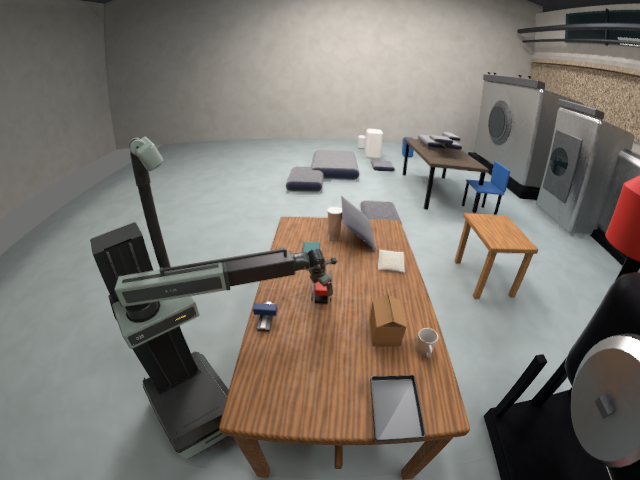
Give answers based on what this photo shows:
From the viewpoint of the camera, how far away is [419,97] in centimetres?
762.9

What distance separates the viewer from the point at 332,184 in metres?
5.171

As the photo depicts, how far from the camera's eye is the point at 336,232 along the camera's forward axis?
2.085 metres

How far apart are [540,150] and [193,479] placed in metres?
6.775

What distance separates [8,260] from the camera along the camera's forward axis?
2906mm

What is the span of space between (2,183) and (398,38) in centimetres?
1058.6

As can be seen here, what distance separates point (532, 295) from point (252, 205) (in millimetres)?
3854

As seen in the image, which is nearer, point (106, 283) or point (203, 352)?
point (106, 283)

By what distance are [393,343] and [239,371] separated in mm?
670

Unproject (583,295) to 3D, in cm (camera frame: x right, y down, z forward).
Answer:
(308.6, 65.0, 257.6)

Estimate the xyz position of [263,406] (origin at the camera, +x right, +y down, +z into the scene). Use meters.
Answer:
(-0.211, 0.623, 1.008)

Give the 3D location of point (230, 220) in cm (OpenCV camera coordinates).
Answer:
(-120.7, -26.3, 397.5)

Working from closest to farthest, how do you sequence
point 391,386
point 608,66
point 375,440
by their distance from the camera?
point 375,440 → point 391,386 → point 608,66

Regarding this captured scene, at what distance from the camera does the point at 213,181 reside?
5.319 m

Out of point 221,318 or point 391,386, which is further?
point 221,318

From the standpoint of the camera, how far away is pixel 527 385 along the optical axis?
1.292 meters

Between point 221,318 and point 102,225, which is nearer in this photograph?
point 221,318

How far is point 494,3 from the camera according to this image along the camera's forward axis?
5.855 m

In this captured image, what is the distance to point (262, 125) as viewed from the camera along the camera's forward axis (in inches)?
324.87

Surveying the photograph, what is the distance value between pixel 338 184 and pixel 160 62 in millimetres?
7018

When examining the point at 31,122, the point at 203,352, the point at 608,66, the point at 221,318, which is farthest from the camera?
the point at 31,122

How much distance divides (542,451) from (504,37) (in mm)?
9785

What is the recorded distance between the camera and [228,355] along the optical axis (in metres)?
2.103
